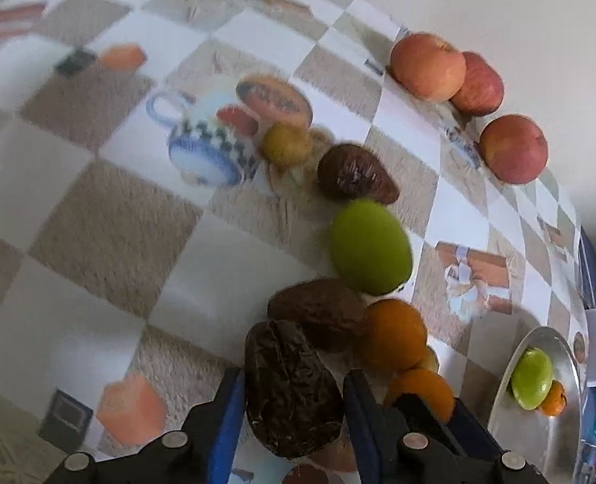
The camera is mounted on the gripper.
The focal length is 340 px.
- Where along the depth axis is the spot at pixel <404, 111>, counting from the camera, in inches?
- Looks like 10.1in.
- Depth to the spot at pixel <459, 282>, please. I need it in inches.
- Looks like 8.8in.
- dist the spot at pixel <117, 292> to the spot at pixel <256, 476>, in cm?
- It's about 10.3cm.
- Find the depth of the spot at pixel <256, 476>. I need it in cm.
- It's about 12.2cm away.
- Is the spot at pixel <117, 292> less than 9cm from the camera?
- Nope
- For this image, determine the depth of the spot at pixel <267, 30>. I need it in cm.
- I'd estimate 22.5cm.
